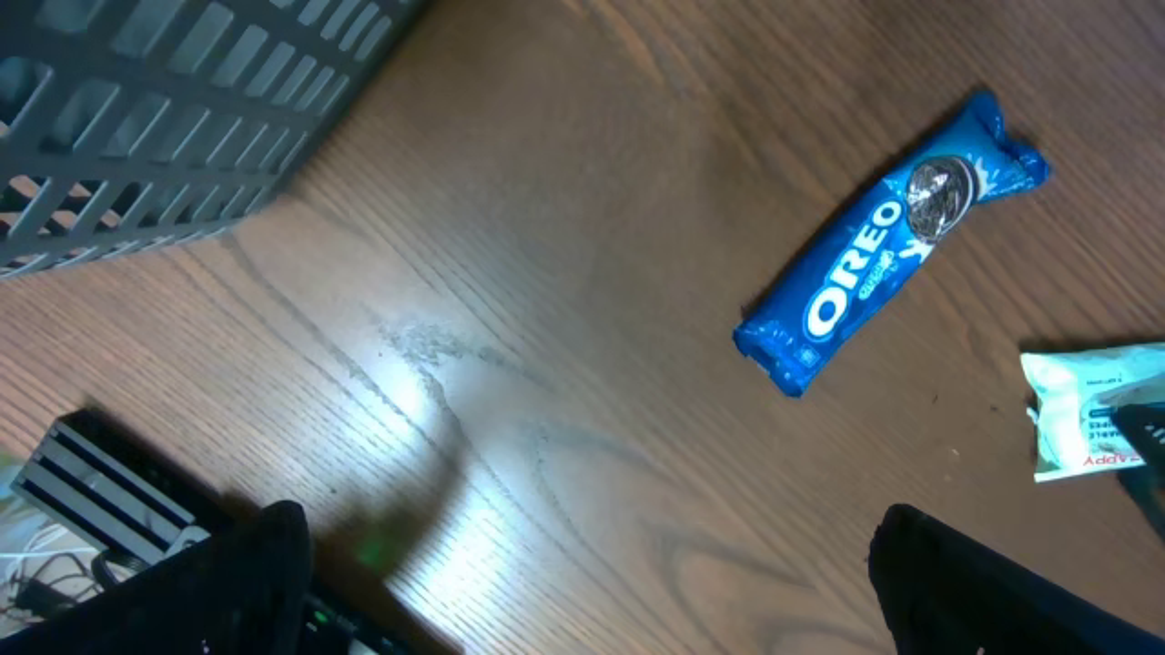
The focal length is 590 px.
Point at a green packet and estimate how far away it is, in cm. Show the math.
Pixel: (1094, 381)
Edges: (1092, 352), (1101, 470)
Size in the image = sqrt((1101 - 1092)^2 + (470 - 352)^2) = 118 px
Actual size ≈ 7.5 cm
Distance = focal length * actual size / size in the image = 590 * 7.5 / 118 = 37.5 cm
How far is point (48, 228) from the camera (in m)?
0.197
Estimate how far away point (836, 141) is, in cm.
34.8
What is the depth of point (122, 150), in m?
0.196
